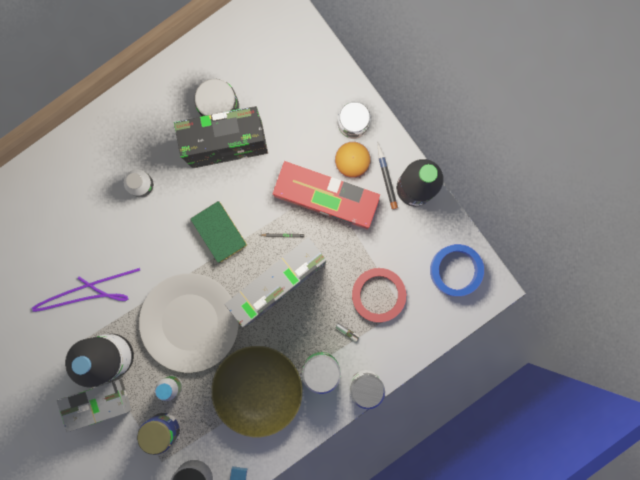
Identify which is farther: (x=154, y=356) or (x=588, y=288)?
(x=588, y=288)

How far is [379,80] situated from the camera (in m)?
3.248

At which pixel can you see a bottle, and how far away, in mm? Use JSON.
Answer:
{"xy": [419, 182], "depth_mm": 2142}

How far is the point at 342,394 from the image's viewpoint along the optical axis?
236.8cm

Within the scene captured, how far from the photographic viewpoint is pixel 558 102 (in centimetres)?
324.5

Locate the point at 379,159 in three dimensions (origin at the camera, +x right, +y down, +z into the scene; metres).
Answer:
(0.119, -0.161, 2.375)

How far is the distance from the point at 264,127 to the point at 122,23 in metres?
1.032

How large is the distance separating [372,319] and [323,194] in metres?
0.266

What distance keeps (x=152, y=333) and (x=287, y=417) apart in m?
0.315

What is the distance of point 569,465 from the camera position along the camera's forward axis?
2021 mm

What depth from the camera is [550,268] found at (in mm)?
3226

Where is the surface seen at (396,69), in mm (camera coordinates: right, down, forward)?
(209, -465, 3249)

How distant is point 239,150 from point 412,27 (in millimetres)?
1161

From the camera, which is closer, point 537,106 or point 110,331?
point 110,331

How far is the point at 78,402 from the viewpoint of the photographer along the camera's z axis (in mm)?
2290

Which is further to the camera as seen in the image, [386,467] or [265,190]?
[386,467]

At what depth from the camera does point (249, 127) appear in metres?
2.175

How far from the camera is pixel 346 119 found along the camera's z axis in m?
2.296
